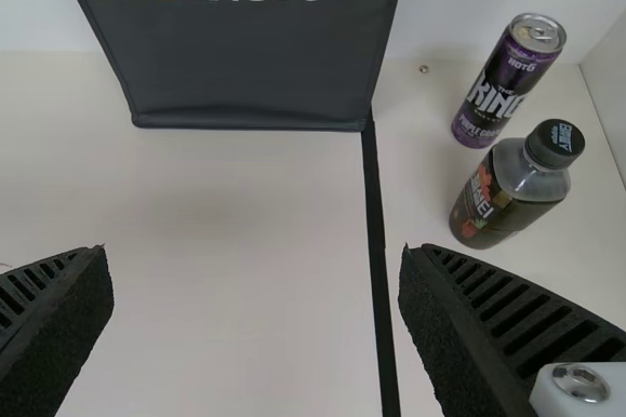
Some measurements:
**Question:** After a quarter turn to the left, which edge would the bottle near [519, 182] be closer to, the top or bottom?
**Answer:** top

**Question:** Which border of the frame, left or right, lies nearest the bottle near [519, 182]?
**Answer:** right

